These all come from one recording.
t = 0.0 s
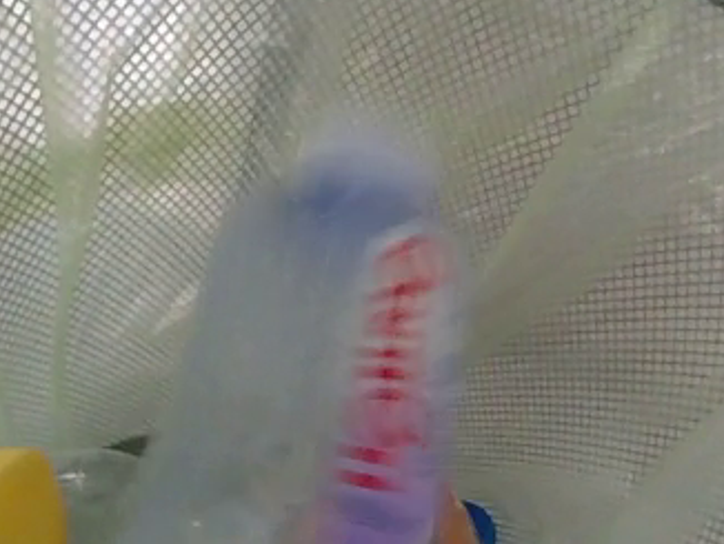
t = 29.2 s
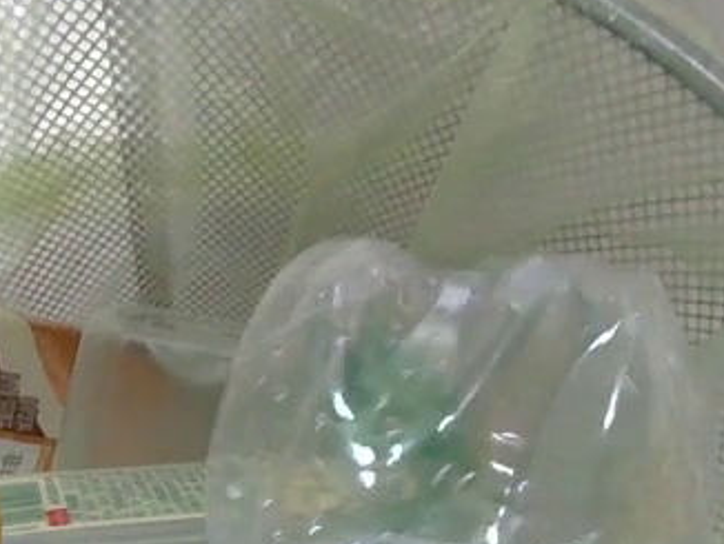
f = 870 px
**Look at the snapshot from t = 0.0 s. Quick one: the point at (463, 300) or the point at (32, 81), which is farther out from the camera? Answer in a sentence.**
Between the point at (32, 81) and the point at (463, 300), the greater distance from the camera belongs to the point at (463, 300).

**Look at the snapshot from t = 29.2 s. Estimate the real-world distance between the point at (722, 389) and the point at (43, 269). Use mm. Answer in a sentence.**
The vector from the point at (722, 389) to the point at (43, 269) has a length of 191 mm.

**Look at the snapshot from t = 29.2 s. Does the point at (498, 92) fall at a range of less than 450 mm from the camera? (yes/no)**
Yes.

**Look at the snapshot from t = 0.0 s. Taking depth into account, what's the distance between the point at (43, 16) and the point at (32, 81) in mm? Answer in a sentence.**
The point at (43, 16) and the point at (32, 81) sit about 17 mm from each other.

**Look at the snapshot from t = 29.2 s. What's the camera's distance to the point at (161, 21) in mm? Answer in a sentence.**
The point at (161, 21) appears at a camera distance of 203 mm.

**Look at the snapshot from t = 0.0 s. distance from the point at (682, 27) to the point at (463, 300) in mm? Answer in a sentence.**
The actual distance between the point at (682, 27) and the point at (463, 300) is close to 112 mm.

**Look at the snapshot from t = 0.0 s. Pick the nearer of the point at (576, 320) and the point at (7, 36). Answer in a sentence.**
Of the point at (576, 320) and the point at (7, 36), the lower depth value goes to the point at (7, 36).

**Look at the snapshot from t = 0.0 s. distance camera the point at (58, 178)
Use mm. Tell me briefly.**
The camera depth at the point at (58, 178) is 230 mm.

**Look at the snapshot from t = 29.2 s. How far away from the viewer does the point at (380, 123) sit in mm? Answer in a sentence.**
In camera coordinates, the point at (380, 123) has a depth of 214 mm.

